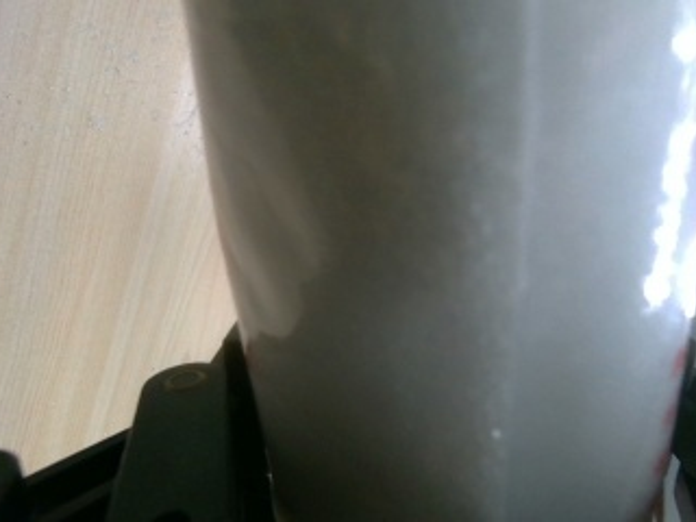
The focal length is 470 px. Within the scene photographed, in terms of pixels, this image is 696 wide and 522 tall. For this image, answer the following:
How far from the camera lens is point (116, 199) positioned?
0.210 m

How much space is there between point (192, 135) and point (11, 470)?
0.196 m

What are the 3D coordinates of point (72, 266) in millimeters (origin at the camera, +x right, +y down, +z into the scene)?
(-111, 2, 202)

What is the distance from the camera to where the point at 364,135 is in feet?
0.165

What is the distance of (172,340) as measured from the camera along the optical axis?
0.285 meters

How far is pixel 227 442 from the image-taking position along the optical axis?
63 millimetres

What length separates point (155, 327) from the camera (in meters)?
0.266

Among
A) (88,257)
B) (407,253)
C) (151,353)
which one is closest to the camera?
(407,253)

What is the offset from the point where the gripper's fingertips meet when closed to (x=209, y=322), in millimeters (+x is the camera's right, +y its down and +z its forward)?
(-108, 32, 205)

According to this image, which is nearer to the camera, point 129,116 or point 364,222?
point 364,222

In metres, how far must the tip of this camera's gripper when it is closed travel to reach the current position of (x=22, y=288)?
0.157

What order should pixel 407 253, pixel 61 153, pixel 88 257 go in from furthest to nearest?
1. pixel 88 257
2. pixel 61 153
3. pixel 407 253

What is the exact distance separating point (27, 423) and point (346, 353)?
0.687ft

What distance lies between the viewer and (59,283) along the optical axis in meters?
0.199

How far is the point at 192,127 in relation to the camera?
0.236 metres

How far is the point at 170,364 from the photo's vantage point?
292 millimetres

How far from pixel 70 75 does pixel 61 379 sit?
129 millimetres

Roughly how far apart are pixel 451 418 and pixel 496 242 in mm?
23

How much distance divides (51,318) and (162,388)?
0.516 feet

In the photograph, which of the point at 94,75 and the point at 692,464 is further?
the point at 94,75

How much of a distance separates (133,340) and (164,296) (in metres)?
0.027

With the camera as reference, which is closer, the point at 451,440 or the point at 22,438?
the point at 451,440

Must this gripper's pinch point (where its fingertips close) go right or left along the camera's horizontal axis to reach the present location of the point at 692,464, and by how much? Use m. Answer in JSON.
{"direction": "right", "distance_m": 0.031}

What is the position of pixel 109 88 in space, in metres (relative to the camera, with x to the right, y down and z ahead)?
(-0.090, -0.066, 0.188)

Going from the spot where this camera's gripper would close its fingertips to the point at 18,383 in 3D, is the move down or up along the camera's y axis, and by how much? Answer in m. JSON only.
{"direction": "down", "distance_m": 0.040}

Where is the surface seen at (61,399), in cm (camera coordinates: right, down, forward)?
(-12.7, 6.2, 22.2)

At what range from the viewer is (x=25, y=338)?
0.636 ft
